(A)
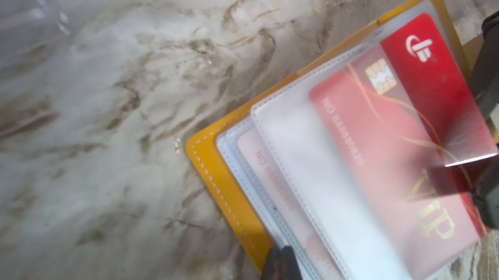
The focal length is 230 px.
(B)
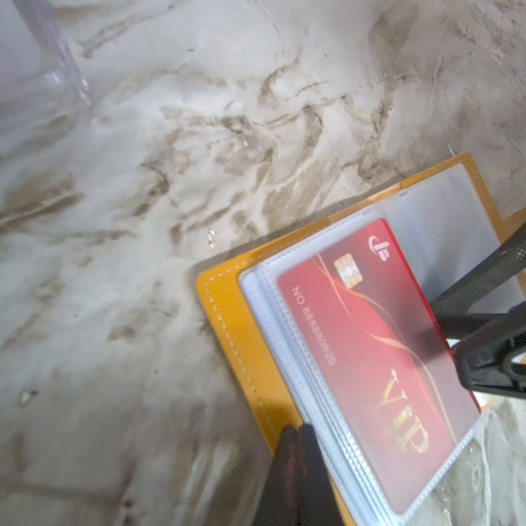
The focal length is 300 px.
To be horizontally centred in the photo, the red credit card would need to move left.
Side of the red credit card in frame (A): right.
